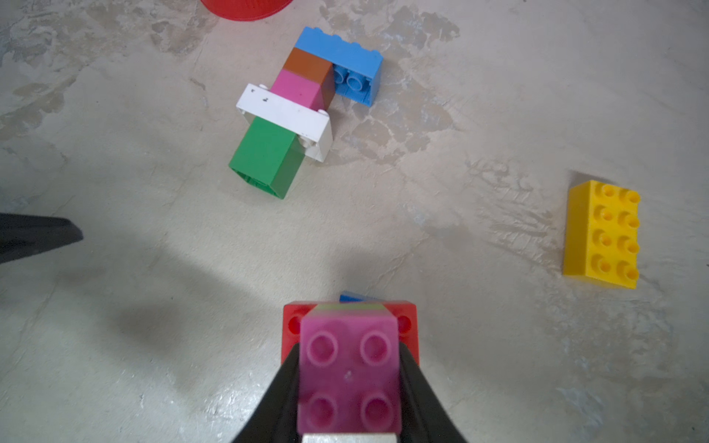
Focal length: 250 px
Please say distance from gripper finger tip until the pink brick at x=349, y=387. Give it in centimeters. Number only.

2.1

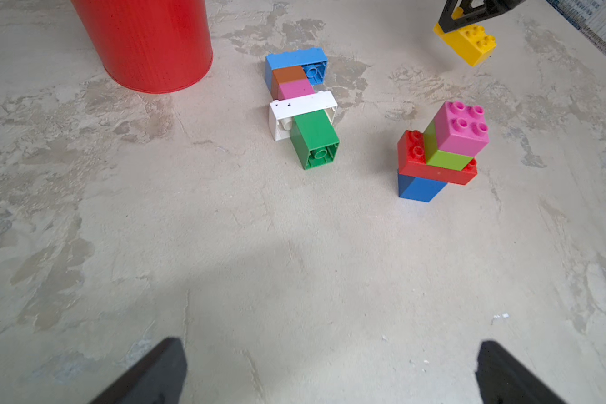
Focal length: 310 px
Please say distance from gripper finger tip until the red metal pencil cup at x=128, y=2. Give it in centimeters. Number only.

27.3

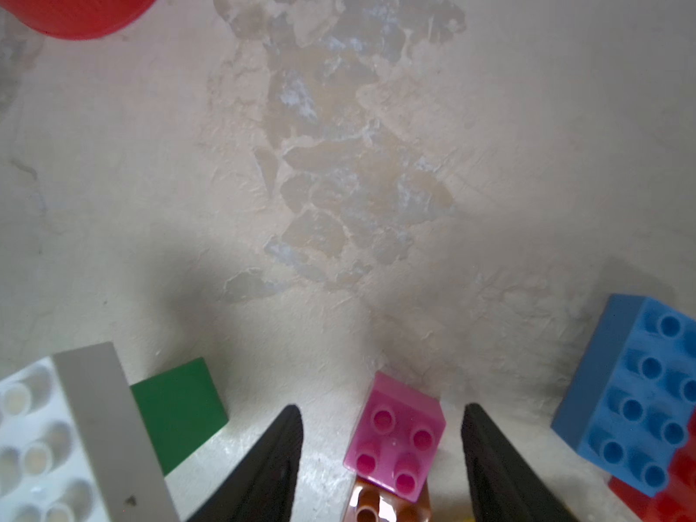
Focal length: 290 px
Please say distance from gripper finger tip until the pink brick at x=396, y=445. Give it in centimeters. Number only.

2.8

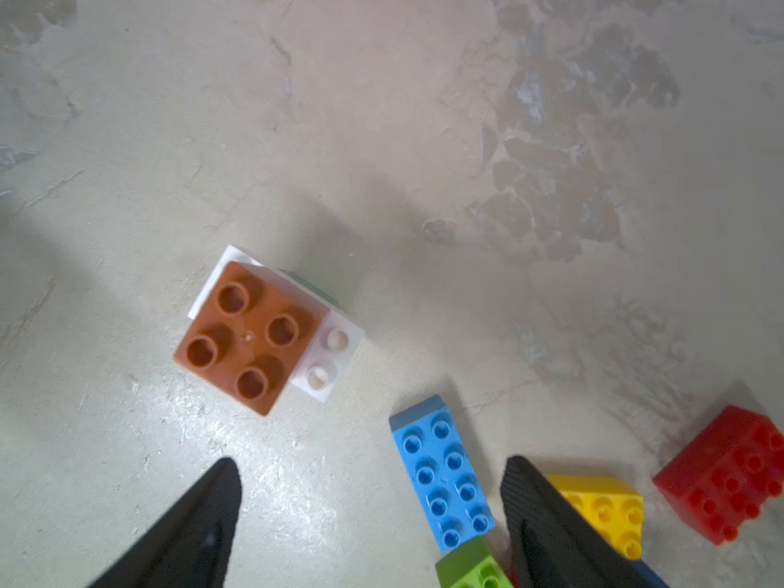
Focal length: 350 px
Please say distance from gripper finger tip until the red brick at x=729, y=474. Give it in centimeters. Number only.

21.5

